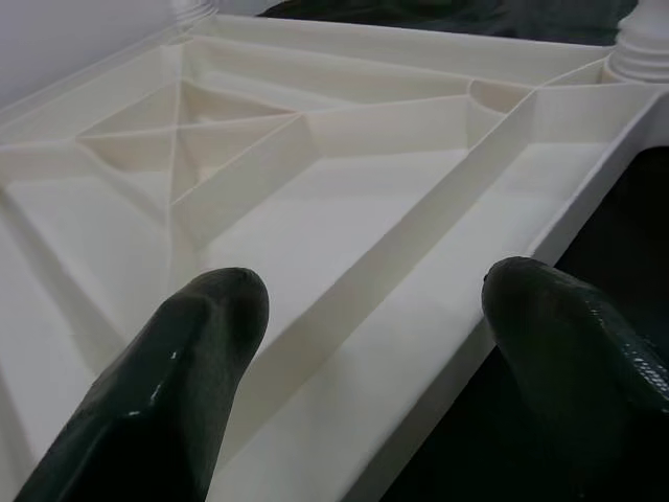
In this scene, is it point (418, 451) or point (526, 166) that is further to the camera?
point (526, 166)

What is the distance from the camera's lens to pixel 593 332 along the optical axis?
2.57 inches

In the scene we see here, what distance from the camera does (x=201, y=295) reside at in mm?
76

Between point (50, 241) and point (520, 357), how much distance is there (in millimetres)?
246

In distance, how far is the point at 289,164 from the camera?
0.224 m

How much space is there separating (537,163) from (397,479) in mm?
141

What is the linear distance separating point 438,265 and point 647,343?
96mm

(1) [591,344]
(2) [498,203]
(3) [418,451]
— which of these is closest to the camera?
(1) [591,344]

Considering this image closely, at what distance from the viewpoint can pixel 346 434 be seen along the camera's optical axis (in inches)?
4.73

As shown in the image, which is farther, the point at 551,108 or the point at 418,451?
the point at 551,108

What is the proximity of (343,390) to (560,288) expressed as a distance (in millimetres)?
76

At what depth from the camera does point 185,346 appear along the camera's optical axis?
0.062m

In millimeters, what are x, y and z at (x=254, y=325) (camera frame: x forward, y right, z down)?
(94, -18, 17)

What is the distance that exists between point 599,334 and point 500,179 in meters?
0.132

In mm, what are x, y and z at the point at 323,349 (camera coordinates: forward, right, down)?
(139, -5, 33)

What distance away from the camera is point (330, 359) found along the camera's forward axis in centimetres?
14.1

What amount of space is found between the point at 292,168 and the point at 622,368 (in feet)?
0.614

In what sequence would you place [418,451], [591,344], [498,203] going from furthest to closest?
[498,203] > [418,451] > [591,344]

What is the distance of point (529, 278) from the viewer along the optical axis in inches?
3.37

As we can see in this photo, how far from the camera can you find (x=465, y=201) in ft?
0.575

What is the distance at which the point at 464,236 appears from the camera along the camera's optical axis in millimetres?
167

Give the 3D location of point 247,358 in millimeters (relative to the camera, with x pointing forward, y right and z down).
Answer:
(93, -20, 24)

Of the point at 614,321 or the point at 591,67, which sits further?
the point at 591,67
